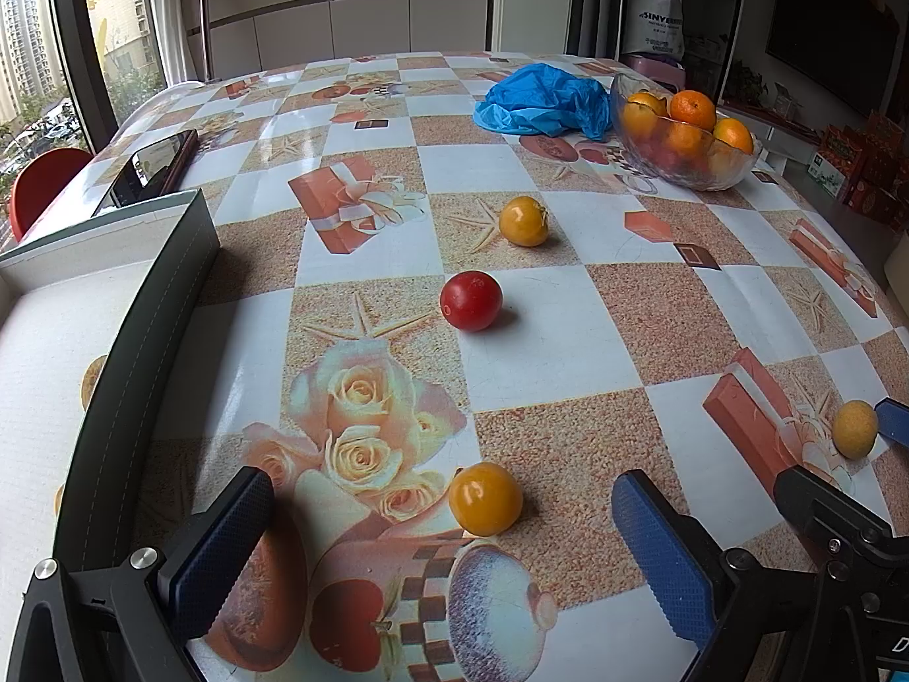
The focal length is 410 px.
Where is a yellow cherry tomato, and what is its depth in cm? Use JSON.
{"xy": [483, 492], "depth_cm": 9.8}
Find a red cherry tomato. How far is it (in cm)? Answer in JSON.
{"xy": [472, 299], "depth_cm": 13.9}
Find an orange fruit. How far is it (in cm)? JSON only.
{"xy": [692, 108], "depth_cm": 22.4}
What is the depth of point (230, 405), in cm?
13.0
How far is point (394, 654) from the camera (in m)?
0.085
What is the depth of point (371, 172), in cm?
22.7
